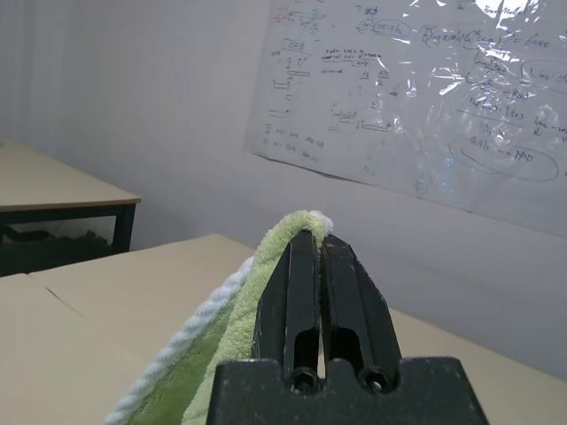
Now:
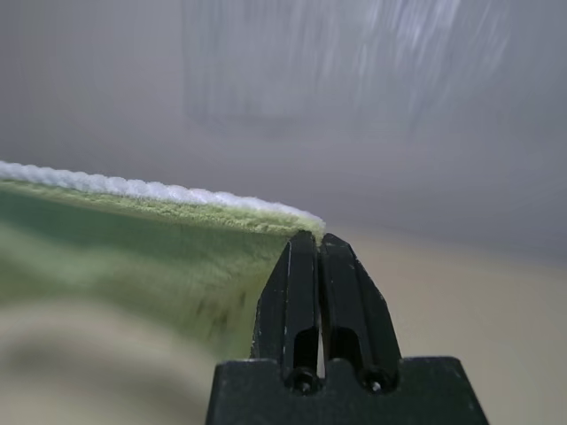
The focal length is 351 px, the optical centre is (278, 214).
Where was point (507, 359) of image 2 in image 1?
out of view
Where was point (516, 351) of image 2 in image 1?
out of view
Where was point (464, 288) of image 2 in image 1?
out of view
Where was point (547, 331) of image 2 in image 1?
out of view
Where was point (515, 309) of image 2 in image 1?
out of view
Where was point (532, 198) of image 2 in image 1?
out of view
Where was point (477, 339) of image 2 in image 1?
out of view
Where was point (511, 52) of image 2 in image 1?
out of view
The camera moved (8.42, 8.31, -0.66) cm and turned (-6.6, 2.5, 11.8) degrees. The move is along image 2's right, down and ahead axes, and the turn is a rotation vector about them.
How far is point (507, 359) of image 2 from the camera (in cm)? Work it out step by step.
Same point in image 1: out of view, so can't triangulate
Depth ≈ 47.2 cm
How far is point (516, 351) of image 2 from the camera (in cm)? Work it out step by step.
Same point in image 1: out of view, so can't triangulate
Depth ≈ 48.9 cm
